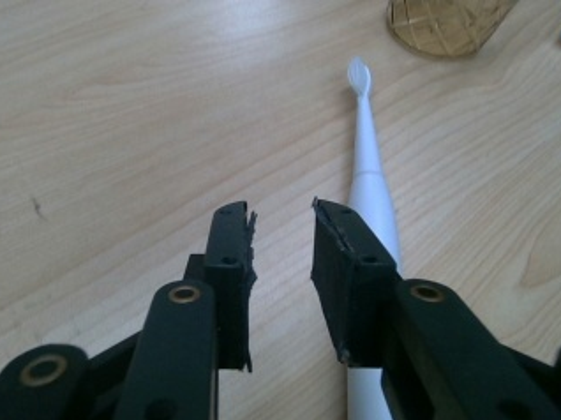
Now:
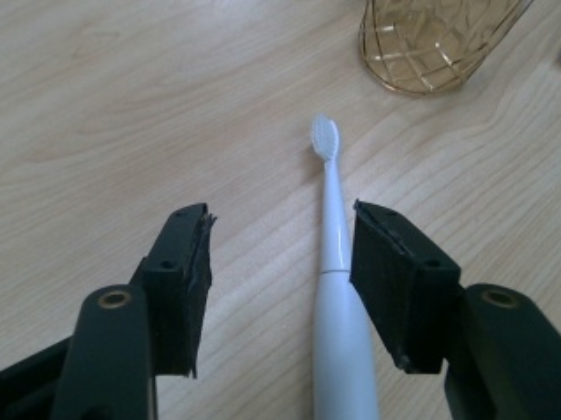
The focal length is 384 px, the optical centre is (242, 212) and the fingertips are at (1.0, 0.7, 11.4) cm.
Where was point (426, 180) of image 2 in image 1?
[443, 123]
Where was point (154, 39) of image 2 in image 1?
[209, 2]
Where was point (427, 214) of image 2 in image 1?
[444, 148]
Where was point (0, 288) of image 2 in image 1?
[71, 177]
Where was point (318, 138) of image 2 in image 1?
[354, 75]
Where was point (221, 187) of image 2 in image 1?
[266, 115]
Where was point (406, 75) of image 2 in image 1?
[428, 39]
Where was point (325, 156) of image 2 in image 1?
[359, 90]
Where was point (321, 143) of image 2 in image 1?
[356, 80]
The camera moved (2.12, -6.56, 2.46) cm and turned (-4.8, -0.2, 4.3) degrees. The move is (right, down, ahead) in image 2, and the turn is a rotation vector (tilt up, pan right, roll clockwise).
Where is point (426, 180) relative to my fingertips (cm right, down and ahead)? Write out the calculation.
In image 1: (443, 123)
Lens distortion: small
With the camera's turn undone = (443, 123) rotated by (4.8, 0.2, -4.3) degrees = (441, 73)
Shift in y = 73 - 180 = -107 px
Pixels from centre = 73 - 212 = -139 px
Depth = (focal length * move down - pixels from centre * move ahead) / shift = (384 * (-6.56) - (-139) * 2.46) / (-107) = (-2519.04 - (-341.94)) / (-107) = -2177.1 / (-107) = 20.3 cm
Right of the camera = (x - centre x) * depth / focal length = (426 - 242) * 20.3 / 384 = 9.7 cm
Down from the camera = (y - centre y) * depth / focal length = (180 - 212) * 20.3 / 384 = -1.7 cm
Offset = (right, down, depth) - fingertips = (9.7, -1.7, 20.3) - (1.0, 0.7, 11.4) = (8.7, -2.4, 8.9) cm
Is that point where the fingertips would close? no
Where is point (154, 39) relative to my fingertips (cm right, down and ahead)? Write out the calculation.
In image 1: (209, 2)
Lens distortion: small
With the camera's turn undone = (209, 2) rotated by (4.8, 0.2, -4.3) degrees = (191, -39)
Shift in y = -39 - 39 = -78 px
Pixels from centre = -39 - 212 = -251 px
Depth = (focal length * move down - pixels from centre * move ahead) / shift = (384 * (-6.56) - (-251) * 2.46) / (-78) = (-2519.04 - (-617.46)) / (-78) = -1901.58 / (-78) = 24.4 cm
Right of the camera = (x - centre x) * depth / focal length = (154 - 242) * 24.4 / 384 = -5.6 cm
Down from the camera = (y - centre y) * depth / focal length = (39 - 212) * 24.4 / 384 = -11.0 cm
Offset = (right, down, depth) - fingertips = (-5.6, -11.0, 24.4) - (1.0, 0.7, 11.4) = (-6.6, -11.7, 13.0) cm
Is that point where the fingertips would close? no
